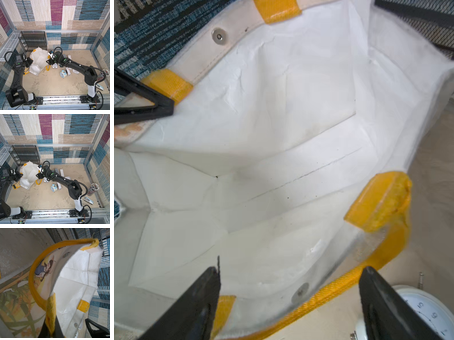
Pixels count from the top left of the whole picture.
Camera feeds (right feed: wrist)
Distance of the bag @ (256, 149) from the lens? I need it in millimetres. A rough figure will do.

312 millimetres

Relative to my gripper, is the bag @ (256, 149) on the left or the right?

left

